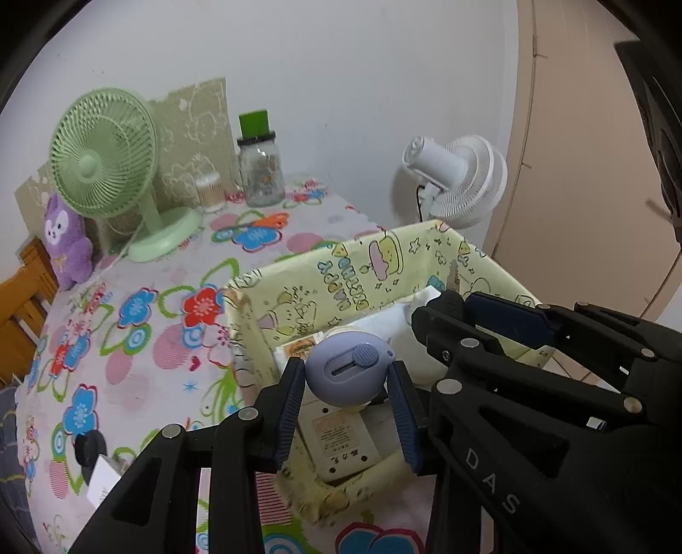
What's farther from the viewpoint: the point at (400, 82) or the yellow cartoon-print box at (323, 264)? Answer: the point at (400, 82)
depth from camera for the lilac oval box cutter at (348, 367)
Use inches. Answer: 5 inches
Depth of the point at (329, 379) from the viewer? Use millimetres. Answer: 114 millimetres
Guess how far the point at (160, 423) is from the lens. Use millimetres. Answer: 185 millimetres
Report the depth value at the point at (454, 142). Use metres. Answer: 0.61 metres
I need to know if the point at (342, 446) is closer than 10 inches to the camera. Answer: yes
